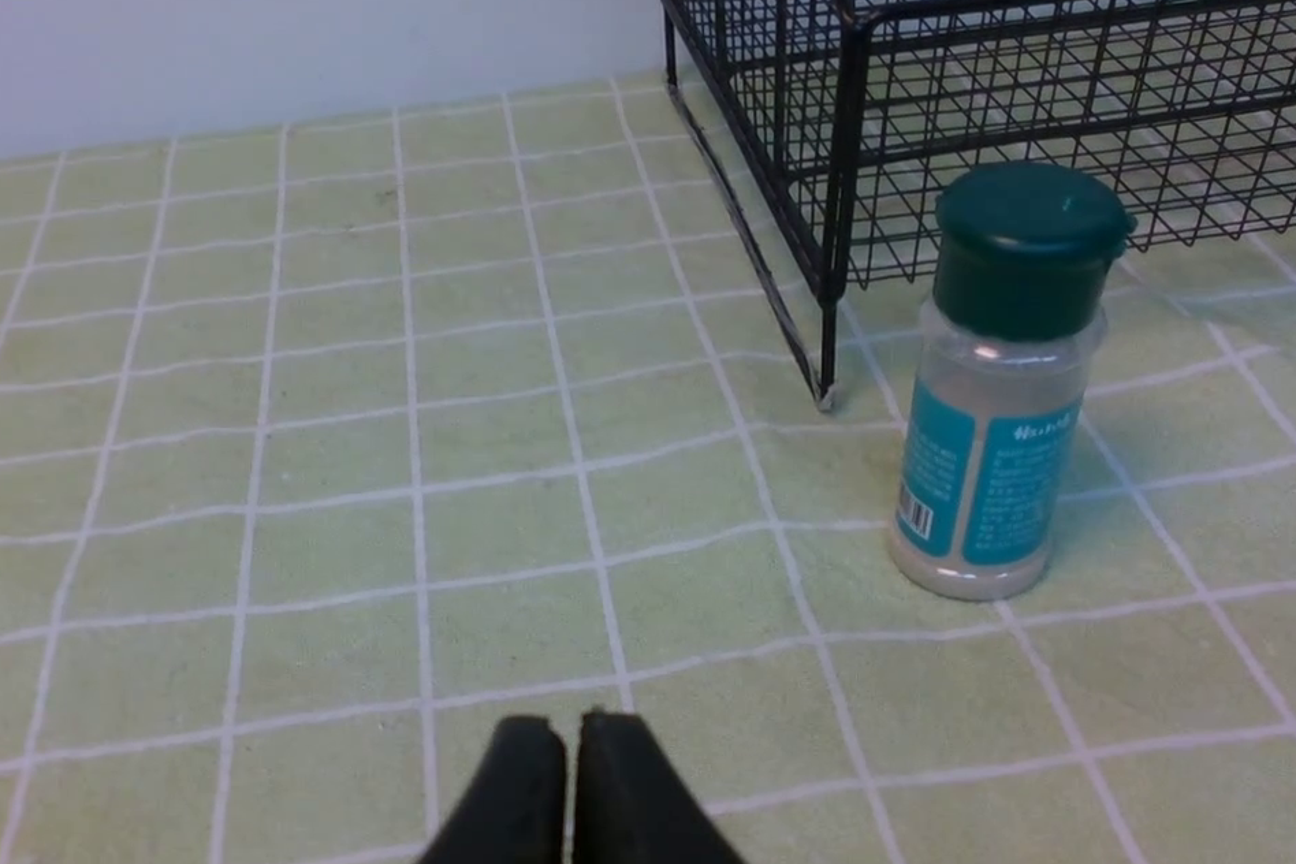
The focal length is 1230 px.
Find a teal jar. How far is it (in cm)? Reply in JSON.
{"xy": [1032, 220], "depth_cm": 24.9}
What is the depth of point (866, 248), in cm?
42.8
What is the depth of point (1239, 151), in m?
0.442
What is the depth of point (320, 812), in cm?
27.8
